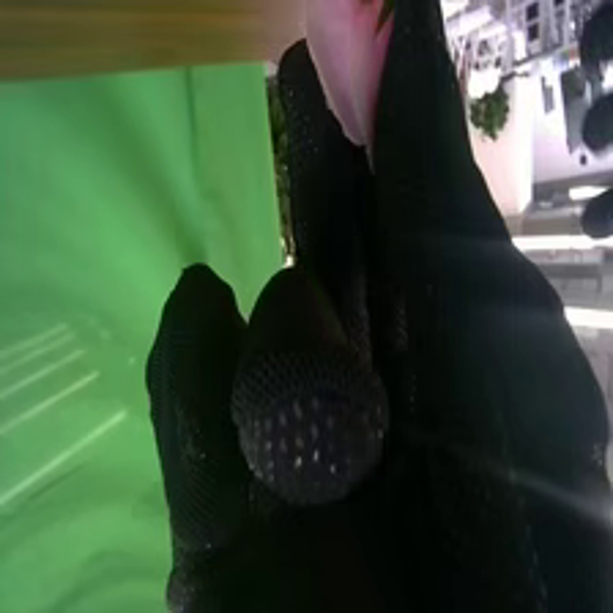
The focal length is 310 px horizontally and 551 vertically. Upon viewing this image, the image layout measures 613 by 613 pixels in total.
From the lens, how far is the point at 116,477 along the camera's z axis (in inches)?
33.25

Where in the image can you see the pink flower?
(346, 61)

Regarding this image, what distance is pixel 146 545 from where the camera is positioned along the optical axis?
0.903m

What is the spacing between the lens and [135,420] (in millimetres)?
865
